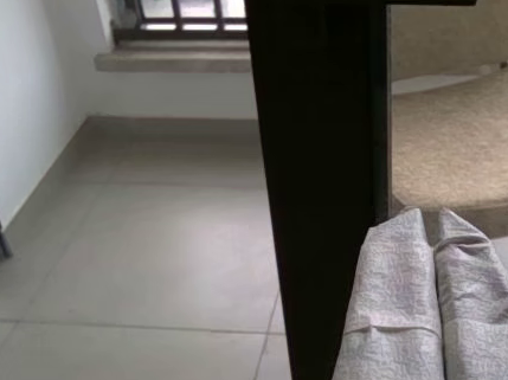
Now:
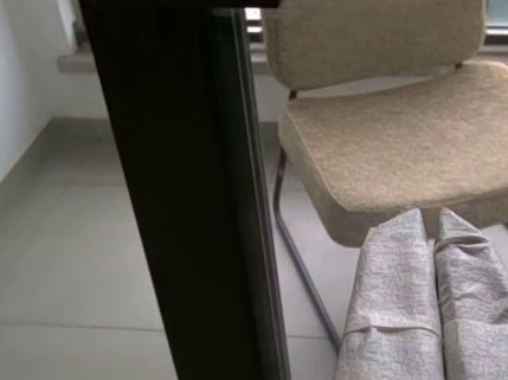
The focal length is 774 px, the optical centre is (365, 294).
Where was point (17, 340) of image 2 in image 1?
[66, 340]
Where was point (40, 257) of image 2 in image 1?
[84, 256]
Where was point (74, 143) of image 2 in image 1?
[110, 141]
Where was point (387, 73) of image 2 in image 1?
[437, 72]
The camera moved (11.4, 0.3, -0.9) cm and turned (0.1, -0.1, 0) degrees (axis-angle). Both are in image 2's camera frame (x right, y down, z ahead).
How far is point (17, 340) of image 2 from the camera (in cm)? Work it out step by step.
Same point in image 1: (66, 340)
Lens distortion: small
Without the rotation = (66, 340) rotated by (-0.1, 0.1, 0) degrees = (68, 341)
Parallax in x = 68 - 17 = 51 px
Pixels from centre = 68 - 365 = -297 px
Depth = (focal length * move right - pixels from centre * move ahead) / parallax = (774 * 11.4 - (-297) * (-0.9)) / 51 = (8823.6 - 267.3) / 51 = 8556.3 / 51 = 167.8 cm
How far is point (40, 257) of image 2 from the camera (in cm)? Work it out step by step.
Same point in image 1: (84, 256)
Lens distortion: small
Without the rotation = (84, 256) rotated by (-0.1, 0.1, 0) degrees = (86, 257)
Parallax in x = 86 - 40 = 46 px
Pixels from centre = 86 - 365 = -279 px
Depth = (focal length * move right - pixels from centre * move ahead) / parallax = (774 * 11.4 - (-279) * (-0.9)) / 46 = (8823.6 - 251.1) / 46 = 8572.5 / 46 = 186.4 cm
